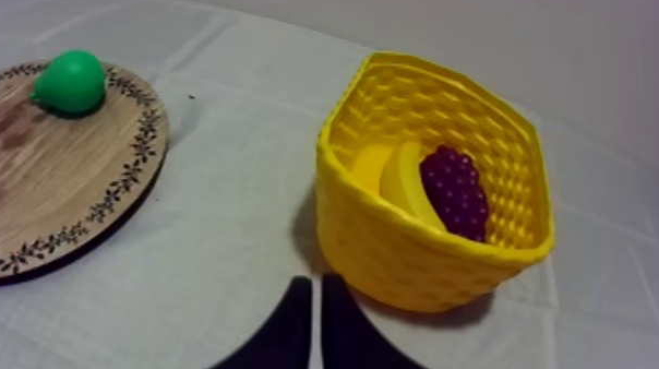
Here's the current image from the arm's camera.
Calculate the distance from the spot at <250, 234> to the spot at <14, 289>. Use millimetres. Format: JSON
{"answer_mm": 191}

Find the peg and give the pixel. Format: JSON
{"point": null}

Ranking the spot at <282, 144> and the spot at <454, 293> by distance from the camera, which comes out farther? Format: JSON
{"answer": "spot at <282, 144>"}

